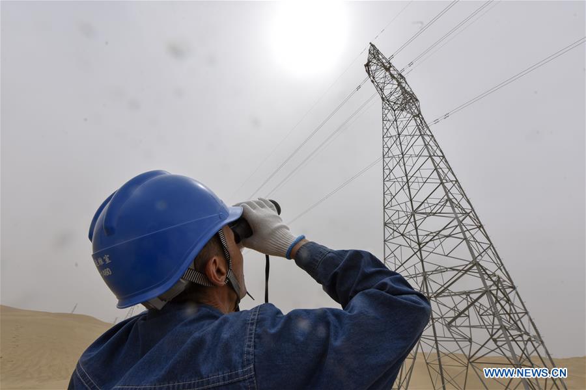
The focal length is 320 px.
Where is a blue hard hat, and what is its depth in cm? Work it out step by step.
Location: (154, 233)
Opposite edges: (102, 277), (206, 187)
Span in the image = √((206 - 102)² + (277 - 187)²) = 138 px
Physical span ≈ 21.8 cm
Distance = focal length × physical span / span in the image = 320 × 21.8 / 138 = 50.6 cm
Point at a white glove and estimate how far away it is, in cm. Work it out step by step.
Location: (267, 229)
Opposite edges: (245, 201), (290, 258)
Span in the image = √((290 - 245)² + (258 - 201)²) = 73 px
Physical span ≈ 14.3 cm
Distance = focal length × physical span / span in the image = 320 × 14.3 / 73 = 62.7 cm
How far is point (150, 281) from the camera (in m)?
0.490
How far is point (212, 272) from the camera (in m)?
0.524
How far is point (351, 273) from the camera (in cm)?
51.7
